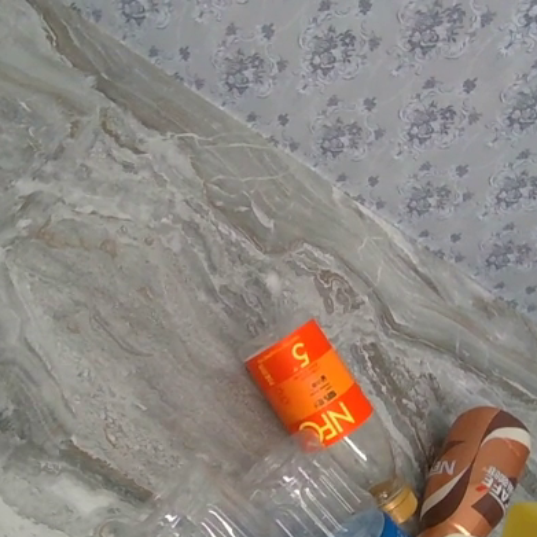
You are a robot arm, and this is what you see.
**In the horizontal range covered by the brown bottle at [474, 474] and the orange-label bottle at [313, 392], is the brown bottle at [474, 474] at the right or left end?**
Right

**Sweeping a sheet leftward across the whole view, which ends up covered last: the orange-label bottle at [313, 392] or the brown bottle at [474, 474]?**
The orange-label bottle

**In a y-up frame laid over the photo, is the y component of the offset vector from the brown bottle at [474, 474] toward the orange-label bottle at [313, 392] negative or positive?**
Positive

